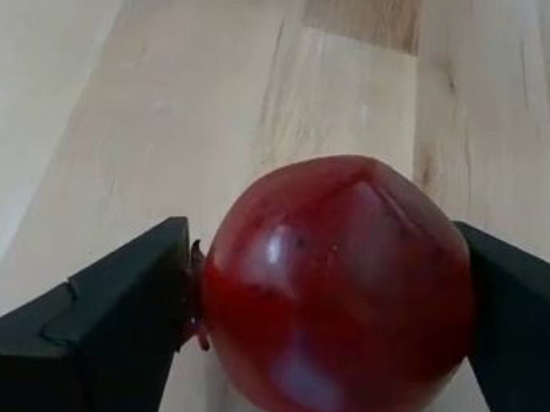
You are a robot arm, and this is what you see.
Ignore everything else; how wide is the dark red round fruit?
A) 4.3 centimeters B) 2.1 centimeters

A

